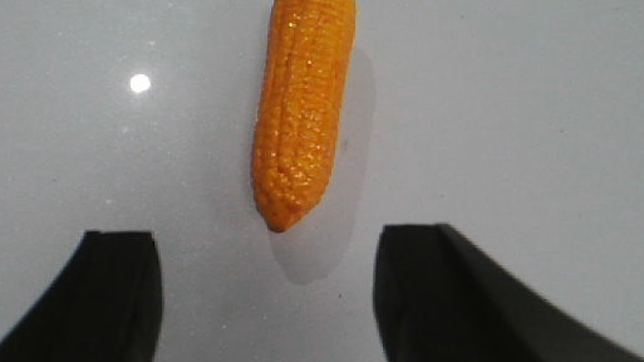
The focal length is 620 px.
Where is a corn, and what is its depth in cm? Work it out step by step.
Pixel: (311, 32)
Endpoints: (262, 97), (339, 108)
Span in pixels = √((339 − 262)² + (108 − 97)²) = 78 px
Actual span ≈ 3.6 cm
Distance from the camera = focal length × actual span / span in pixels = 620 × 3.6 / 78 = 28.6 cm
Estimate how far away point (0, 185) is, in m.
0.312
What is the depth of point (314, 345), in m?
0.270
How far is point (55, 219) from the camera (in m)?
0.302
